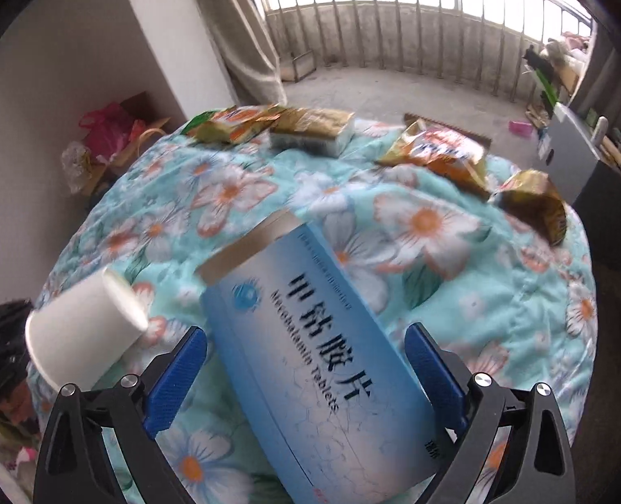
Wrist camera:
Is the spot at (240, 298) at a shallower depth than the spot at (278, 125)? Reply YES or NO.
YES
What is the direct line distance between the spot at (240, 298) and the spot at (222, 63) in centimetres? Leave out the unit.
121.1
Next, the distance between the spot at (278, 125) and the spot at (138, 287). Give it in centimetres. Leave out the unit.
19.5
Give me the depth of the spot at (138, 287). Give it in centimetres. Leave out the unit.
16.6
does the camera sit more than 30 cm from the spot at (379, 207)
Reply YES or NO.
NO
From where this photo was taken, how far away is the spot at (222, 63) in centimetres? Leave out the unit.
85.7
Please determine how far apart the spot at (445, 392) and the spot at (105, 343) are. Give it in centimetres. Leave out the unit.
17.4
Of the two, the spot at (445, 392) and the spot at (105, 343), which one is farther back?
spot at (105, 343)
